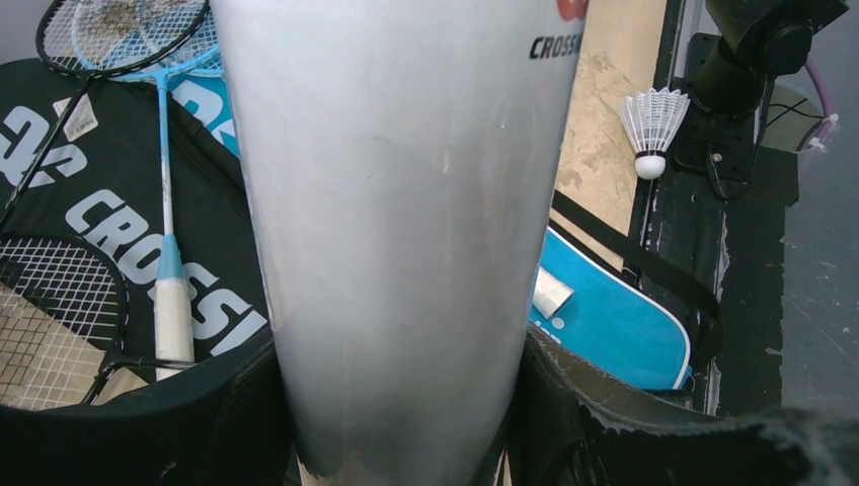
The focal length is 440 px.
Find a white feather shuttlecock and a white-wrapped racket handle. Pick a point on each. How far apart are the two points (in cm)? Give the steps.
White feather shuttlecock: pixel (654, 108), depth ≈ 40.6 cm
White-wrapped racket handle: pixel (174, 331), depth ≈ 34.3 cm
Difference across the image ≈ 45.8 cm
Depth difference = 40.6 - 34.3 = 6.3 cm
Straight-line distance = sqrt(difference across the image^2 + depth difference^2) = sqrt(45.8^2 + 6.3^2) = 46.2 cm
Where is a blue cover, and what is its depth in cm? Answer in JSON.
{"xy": [613, 326], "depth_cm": 34.2}
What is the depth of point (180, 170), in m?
0.426
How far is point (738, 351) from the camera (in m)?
0.337
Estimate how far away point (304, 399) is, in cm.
9.2
